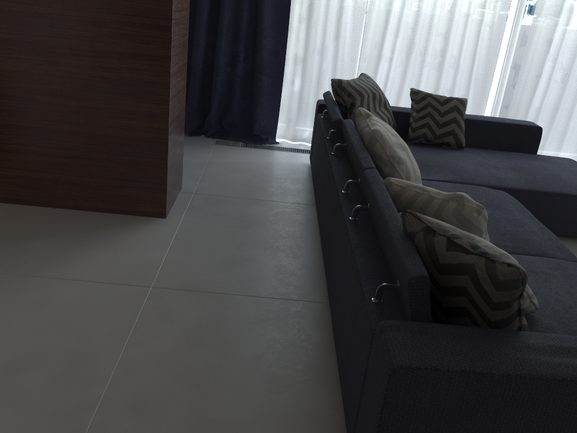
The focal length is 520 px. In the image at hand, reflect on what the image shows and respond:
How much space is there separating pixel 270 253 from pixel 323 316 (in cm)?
54

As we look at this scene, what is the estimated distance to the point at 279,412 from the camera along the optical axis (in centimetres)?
168

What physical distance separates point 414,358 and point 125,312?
125 cm

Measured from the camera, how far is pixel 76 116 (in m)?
2.59

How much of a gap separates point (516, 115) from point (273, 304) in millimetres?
3093

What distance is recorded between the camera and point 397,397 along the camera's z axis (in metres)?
1.20

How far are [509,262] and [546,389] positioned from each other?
284 mm

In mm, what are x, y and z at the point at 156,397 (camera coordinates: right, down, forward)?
(-411, 561, 1679)

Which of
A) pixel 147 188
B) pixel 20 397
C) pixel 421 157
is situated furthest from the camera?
pixel 421 157

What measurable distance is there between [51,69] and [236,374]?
1730 millimetres

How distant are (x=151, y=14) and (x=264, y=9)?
167cm

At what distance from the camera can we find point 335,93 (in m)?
3.17

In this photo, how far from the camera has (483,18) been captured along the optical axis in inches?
155

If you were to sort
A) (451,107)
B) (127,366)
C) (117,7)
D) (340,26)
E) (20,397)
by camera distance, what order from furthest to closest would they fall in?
(340,26)
(451,107)
(117,7)
(127,366)
(20,397)

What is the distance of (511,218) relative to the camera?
8.24 ft

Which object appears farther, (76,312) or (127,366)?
(76,312)

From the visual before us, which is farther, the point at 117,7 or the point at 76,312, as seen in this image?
the point at 117,7

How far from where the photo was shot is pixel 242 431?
1.60 meters

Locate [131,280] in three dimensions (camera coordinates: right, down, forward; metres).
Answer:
(-0.67, 0.27, 2.25)

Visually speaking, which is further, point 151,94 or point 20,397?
point 151,94

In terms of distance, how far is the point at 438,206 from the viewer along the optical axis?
1798 mm

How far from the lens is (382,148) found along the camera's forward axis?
90.8 inches

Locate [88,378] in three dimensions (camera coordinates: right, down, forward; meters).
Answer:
(-0.64, 0.52, 1.72)
